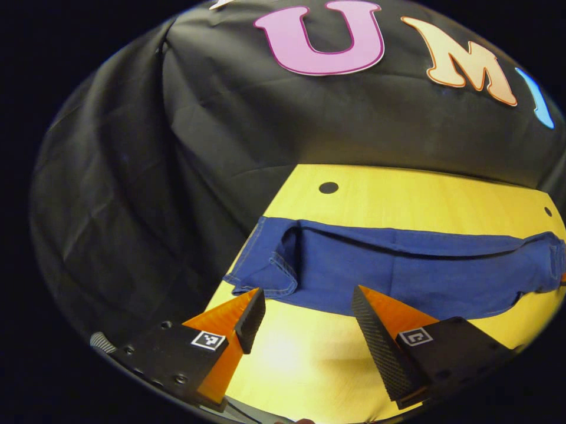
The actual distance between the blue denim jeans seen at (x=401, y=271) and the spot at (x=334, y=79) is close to 20.7 inches.
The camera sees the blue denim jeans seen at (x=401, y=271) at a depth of 10.6 inches.
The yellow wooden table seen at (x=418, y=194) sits 15.7 inches from the camera.
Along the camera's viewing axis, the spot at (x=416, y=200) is 15.2 inches out.
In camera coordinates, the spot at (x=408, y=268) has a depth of 10.5 inches.
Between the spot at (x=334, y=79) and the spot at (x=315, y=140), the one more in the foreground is the spot at (x=334, y=79).
